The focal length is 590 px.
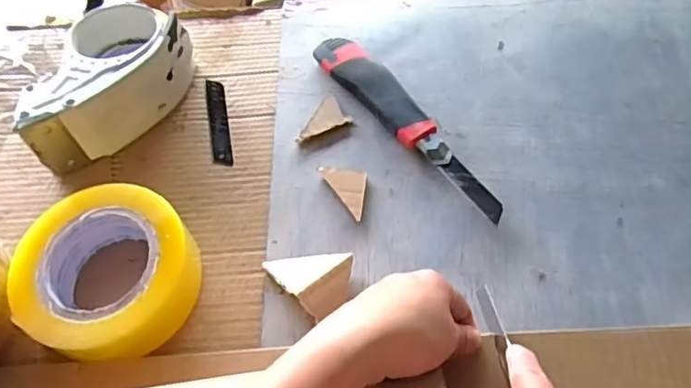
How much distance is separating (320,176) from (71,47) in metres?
0.24

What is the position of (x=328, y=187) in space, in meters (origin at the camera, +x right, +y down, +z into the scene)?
(-0.014, -0.006, 0.472)

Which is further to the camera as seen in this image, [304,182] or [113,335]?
[304,182]

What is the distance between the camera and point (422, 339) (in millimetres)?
306

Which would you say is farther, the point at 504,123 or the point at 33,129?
the point at 504,123

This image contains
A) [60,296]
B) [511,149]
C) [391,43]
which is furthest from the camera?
[391,43]

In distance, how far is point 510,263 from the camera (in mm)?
439

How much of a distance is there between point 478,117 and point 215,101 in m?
0.23

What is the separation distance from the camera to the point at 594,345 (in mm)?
374

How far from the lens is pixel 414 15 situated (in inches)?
22.24

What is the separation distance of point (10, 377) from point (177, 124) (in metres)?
0.23

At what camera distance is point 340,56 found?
521 millimetres

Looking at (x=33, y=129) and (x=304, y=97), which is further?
(x=304, y=97)

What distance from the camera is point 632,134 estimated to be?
48.4cm

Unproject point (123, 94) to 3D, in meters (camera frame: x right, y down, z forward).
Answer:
(-0.182, -0.081, 0.478)

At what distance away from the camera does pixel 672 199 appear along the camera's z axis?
1.483 ft

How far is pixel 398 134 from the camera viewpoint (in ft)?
1.58

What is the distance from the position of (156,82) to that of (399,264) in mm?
253

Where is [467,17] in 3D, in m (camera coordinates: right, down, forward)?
(0.117, -0.169, 0.559)

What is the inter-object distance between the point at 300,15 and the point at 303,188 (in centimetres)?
19.6

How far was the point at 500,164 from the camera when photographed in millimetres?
479

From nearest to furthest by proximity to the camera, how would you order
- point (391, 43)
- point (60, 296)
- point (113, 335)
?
1. point (113, 335)
2. point (60, 296)
3. point (391, 43)

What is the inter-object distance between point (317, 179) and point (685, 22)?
14.63 inches
